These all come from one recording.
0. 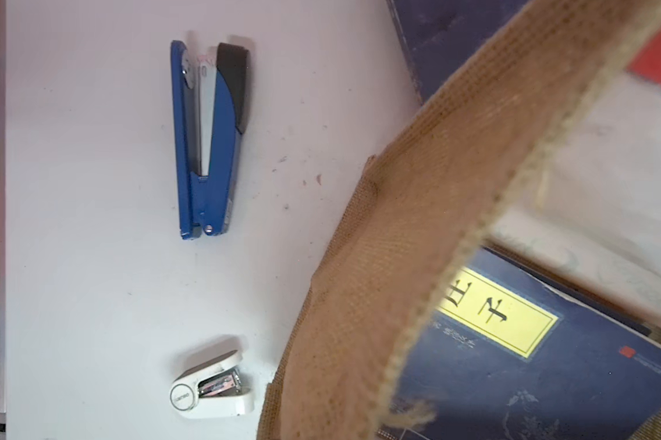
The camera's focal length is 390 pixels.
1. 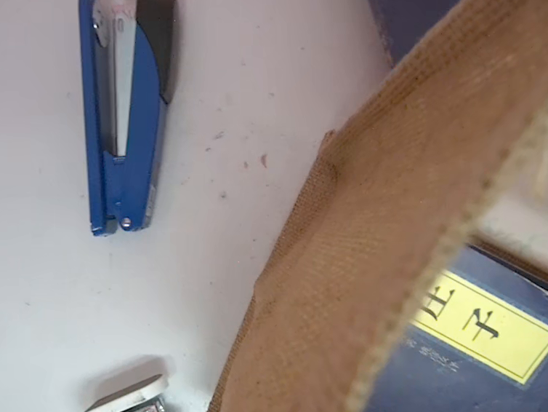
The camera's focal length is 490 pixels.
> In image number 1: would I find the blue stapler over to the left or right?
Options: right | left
left
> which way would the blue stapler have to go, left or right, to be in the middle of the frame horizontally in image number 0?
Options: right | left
right
